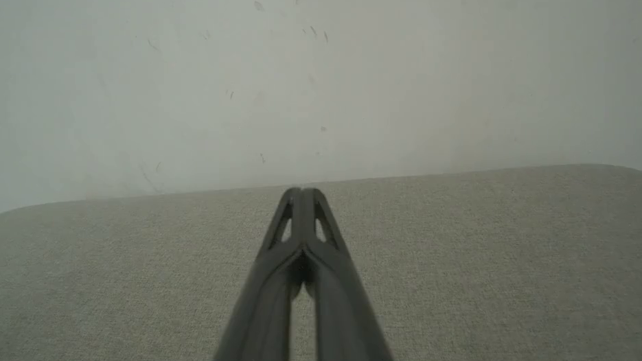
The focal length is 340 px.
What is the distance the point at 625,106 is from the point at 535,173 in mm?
229

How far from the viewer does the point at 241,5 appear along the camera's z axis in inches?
19.78

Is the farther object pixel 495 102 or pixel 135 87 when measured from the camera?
pixel 135 87

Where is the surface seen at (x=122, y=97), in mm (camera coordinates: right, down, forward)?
(-372, -156, 606)

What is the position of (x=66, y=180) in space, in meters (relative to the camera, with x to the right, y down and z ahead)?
(-0.571, 0.002, 0.728)

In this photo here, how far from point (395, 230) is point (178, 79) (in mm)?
455

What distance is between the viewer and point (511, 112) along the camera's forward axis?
1.787 feet

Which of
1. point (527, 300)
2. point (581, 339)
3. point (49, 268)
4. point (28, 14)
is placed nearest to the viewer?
point (581, 339)

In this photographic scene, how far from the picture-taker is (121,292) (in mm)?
321

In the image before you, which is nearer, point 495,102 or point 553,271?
point 553,271

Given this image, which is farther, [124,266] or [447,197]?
[447,197]

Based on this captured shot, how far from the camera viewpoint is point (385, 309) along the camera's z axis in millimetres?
274

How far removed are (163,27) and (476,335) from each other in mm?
589

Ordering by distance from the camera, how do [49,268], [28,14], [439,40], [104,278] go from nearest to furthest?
[104,278] → [49,268] → [439,40] → [28,14]

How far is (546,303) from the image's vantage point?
26.4 cm

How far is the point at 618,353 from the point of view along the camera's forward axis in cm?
22.7

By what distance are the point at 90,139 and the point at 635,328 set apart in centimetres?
82.9

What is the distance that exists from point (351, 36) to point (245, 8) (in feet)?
0.563

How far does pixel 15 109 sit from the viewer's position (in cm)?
64.9

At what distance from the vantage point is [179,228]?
0.415 metres

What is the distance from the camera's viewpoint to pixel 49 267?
375 mm

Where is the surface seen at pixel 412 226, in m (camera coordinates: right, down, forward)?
(0.095, 0.047, 0.364)

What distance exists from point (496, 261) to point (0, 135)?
952mm
